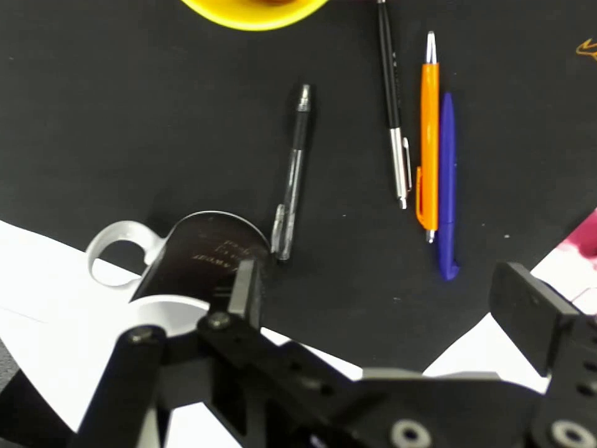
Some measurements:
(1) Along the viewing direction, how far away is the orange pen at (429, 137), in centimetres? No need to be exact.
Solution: 27 cm.
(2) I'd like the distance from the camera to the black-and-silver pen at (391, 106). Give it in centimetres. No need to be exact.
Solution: Maybe 26 cm.
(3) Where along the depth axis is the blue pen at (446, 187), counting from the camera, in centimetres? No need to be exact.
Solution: Approximately 28 cm.
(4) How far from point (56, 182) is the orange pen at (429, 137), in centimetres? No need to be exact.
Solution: The distance is about 27 cm.
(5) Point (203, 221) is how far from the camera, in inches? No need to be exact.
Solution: Somewhere near 12 in.
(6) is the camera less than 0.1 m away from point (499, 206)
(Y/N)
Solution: N
